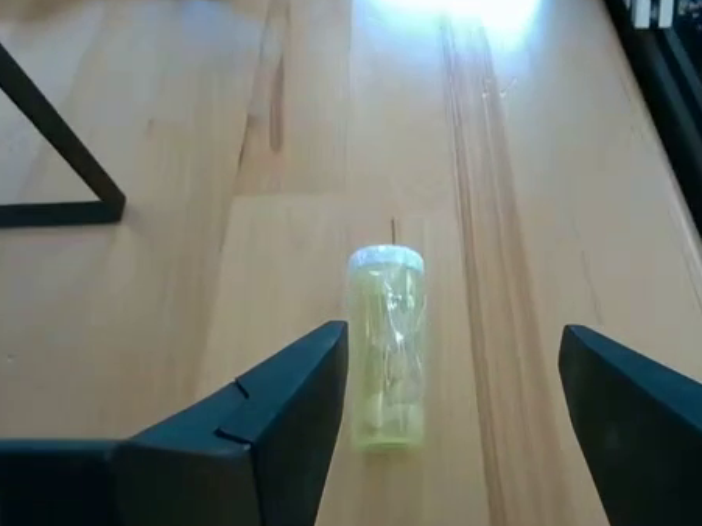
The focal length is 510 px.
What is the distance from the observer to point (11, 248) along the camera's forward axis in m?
0.219

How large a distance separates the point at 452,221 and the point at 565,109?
8.7cm

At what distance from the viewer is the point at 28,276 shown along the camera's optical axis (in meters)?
0.210

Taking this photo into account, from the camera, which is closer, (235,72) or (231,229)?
(231,229)

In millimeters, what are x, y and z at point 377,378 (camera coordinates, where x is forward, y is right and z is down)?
(170, 9, 39)

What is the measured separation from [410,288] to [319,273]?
3.7 cm

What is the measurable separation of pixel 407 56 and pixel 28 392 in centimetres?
21.8

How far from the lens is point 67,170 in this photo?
0.238 m

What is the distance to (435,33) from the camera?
0.874 ft

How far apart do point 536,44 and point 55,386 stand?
10.35 inches

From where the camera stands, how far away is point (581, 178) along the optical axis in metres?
0.206

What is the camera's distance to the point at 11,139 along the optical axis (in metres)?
0.253

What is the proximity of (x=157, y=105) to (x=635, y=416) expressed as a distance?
9.89 inches

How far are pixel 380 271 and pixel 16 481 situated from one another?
14.6 centimetres

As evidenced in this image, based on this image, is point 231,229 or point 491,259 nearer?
point 491,259

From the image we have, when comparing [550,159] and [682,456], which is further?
[550,159]

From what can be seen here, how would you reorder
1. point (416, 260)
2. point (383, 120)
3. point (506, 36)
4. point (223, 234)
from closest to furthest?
1. point (416, 260)
2. point (223, 234)
3. point (383, 120)
4. point (506, 36)

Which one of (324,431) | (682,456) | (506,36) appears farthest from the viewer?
(506,36)

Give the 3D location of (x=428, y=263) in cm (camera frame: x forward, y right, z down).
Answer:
(19.2, 3.0, 0.0)

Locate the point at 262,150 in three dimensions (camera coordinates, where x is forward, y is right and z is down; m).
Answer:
(0.233, -0.039, -0.051)

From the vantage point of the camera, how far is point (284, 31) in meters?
0.279

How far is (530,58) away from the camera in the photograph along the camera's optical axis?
250 millimetres

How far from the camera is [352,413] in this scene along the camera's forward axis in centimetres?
16.6
